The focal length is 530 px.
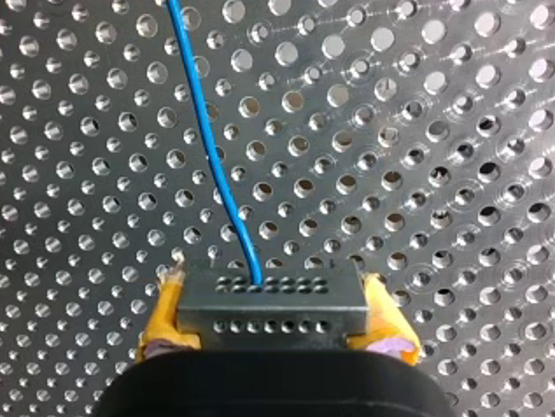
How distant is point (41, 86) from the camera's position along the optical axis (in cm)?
25.5

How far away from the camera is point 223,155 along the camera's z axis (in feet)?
0.831

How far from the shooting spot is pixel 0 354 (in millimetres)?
319

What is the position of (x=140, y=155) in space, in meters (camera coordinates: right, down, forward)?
(-0.067, -0.026, 0.256)

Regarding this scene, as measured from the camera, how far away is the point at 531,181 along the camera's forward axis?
0.230m

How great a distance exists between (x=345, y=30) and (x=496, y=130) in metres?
0.076

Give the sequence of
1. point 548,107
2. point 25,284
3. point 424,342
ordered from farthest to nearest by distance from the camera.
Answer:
point 25,284 → point 424,342 → point 548,107

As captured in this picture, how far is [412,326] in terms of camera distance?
264mm

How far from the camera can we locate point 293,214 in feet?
0.834

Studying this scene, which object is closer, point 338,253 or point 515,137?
point 515,137

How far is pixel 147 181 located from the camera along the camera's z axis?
0.855 ft

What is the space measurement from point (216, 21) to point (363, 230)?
115 mm

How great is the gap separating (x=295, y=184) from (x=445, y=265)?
81 millimetres

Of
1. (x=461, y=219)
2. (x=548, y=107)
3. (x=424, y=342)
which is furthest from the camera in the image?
(x=424, y=342)

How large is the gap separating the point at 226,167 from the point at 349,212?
0.203ft

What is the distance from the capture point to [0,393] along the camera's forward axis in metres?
0.331

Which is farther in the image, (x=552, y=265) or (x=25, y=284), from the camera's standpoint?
(x=25, y=284)

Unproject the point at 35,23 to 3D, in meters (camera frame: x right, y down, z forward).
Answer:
(-0.111, -0.085, 0.243)

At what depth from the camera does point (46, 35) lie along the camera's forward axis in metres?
0.244

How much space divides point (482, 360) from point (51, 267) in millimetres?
232

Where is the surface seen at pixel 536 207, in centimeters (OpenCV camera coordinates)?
(11.4, 0.0, 23.6)

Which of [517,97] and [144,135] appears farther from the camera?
[144,135]

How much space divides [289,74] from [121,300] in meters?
0.154
